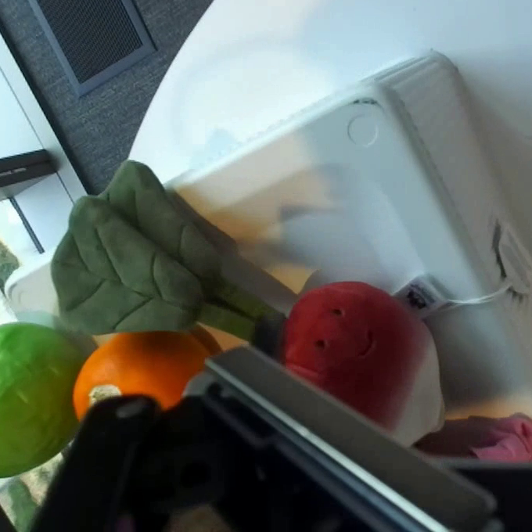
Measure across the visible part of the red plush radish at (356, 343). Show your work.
Physical size ≈ 7.8 cm
Opposite edges: (296, 304), (441, 398)
Apparent size = √((441 − 296)² + (398 − 304)²) = 173 px
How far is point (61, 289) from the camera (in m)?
0.27
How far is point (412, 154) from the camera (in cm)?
24.9
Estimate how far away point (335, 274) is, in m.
0.29
